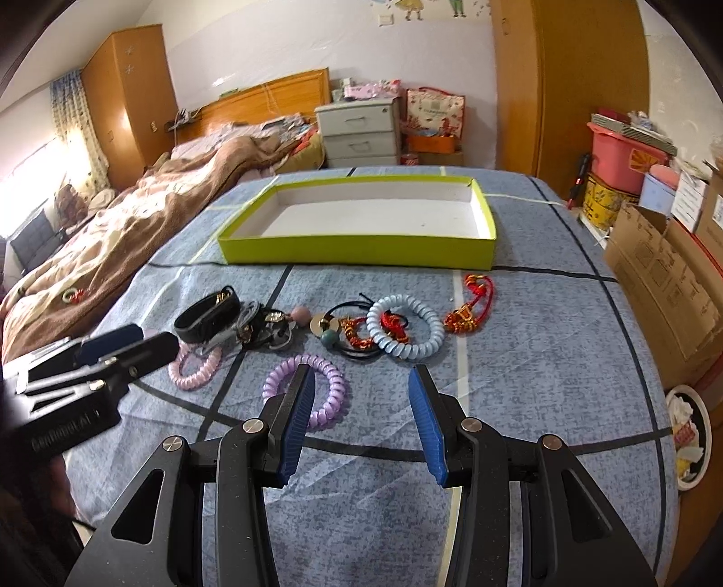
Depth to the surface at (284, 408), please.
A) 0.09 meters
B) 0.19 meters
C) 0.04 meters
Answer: A
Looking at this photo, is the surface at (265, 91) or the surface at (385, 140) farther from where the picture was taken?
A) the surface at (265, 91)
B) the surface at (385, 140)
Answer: A
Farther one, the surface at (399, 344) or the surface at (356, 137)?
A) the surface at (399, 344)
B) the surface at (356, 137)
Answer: B
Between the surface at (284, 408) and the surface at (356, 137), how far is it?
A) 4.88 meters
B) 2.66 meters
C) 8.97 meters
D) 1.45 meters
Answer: D
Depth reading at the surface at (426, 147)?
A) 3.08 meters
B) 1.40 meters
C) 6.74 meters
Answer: B
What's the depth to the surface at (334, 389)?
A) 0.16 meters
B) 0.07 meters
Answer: A
